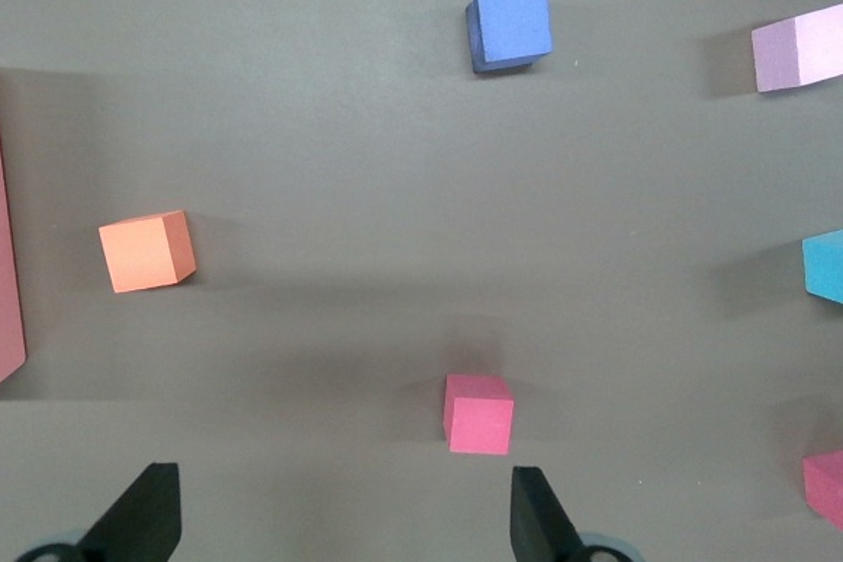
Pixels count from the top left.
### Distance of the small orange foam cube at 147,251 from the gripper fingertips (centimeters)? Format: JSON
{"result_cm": 40.5}

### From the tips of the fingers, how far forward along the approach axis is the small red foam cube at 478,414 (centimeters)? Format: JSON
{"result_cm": 37.3}

